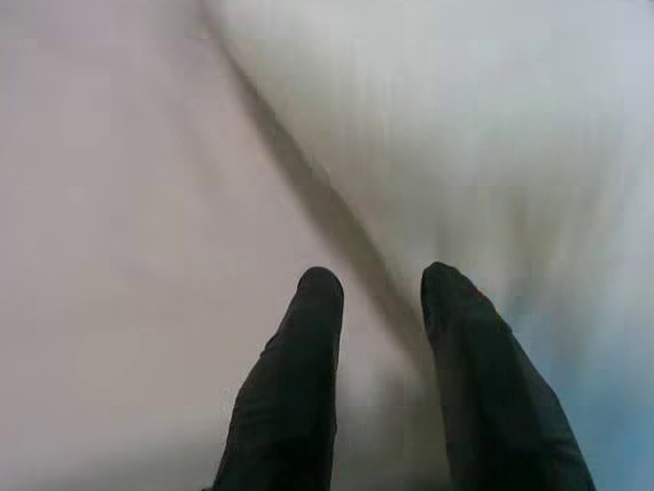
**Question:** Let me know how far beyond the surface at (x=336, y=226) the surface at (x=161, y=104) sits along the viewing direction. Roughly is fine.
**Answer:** 3 inches.

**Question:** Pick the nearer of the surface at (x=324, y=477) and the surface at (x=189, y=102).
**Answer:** The surface at (x=324, y=477).

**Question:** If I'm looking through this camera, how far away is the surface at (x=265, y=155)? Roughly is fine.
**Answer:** 13 inches.

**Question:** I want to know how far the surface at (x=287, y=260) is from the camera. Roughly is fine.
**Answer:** 11 inches.

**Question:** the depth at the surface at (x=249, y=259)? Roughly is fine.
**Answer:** 11 inches.

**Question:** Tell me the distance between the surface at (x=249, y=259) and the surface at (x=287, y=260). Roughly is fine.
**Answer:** 1 inch.

